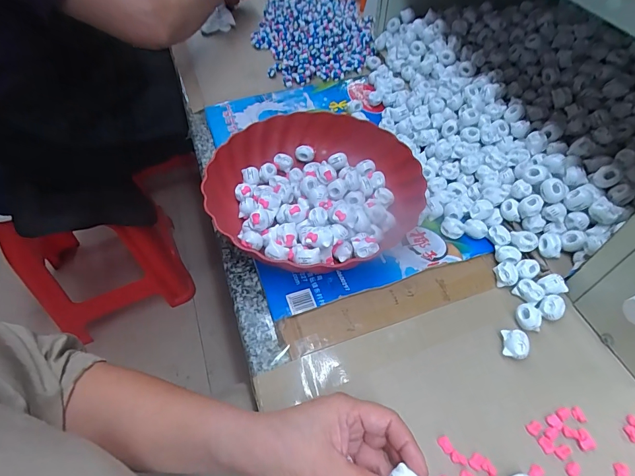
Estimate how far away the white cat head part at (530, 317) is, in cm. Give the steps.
Edges: (528, 303), (528, 331)
Actual size ~ 2.7 cm
Apparent size = 331 - 303 = 28 px
Focal length ~ 370 px
Distance from the camera = focal length * actual size / apparent size = 370 * 2.7 / 28 = 35.7 cm
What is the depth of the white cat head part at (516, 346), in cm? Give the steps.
Edges: (517, 329), (517, 359)
Actual size ~ 2.9 cm
Apparent size = 359 - 329 = 30 px
Distance from the camera = focal length * actual size / apparent size = 370 * 2.9 / 30 = 35.8 cm
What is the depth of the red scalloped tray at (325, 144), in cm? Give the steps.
Edges: (200, 191), (426, 191)
Actual size ~ 26.8 cm
Apparent size = 426 - 200 = 226 px
Distance from the camera = focal length * actual size / apparent size = 370 * 26.8 / 226 = 43.9 cm
